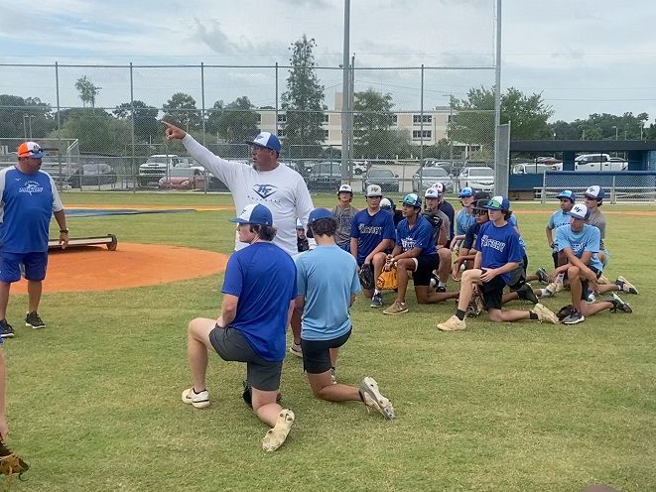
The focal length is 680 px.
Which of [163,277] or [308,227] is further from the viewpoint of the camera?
[163,277]

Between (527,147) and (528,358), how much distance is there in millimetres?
35993

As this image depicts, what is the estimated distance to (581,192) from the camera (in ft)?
103

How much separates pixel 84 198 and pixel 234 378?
72.8 ft

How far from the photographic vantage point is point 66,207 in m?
22.2

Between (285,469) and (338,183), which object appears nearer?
(285,469)

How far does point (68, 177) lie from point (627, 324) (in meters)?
25.5

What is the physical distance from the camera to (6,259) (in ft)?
22.1

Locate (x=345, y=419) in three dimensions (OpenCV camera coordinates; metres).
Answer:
(0.13, 1.24, 4.84)

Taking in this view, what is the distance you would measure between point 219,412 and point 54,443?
1.13m

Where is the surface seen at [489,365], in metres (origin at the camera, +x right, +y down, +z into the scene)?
(1.47, 1.09, 6.13)

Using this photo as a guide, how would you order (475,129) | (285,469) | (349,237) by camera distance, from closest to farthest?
(285,469)
(349,237)
(475,129)

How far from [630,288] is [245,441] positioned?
6816mm

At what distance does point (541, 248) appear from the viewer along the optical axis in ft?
44.4

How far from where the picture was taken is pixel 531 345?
6.82m

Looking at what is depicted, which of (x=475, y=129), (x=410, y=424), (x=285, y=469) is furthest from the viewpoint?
(x=475, y=129)

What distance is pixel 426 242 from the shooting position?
8624 millimetres

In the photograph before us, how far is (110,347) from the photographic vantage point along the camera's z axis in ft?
21.7

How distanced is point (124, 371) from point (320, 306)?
6.62 ft

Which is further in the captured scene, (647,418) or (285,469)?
(647,418)

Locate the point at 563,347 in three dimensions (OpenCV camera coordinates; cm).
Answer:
(236, 102, 675)

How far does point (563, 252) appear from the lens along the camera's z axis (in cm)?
848

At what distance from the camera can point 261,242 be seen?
455cm
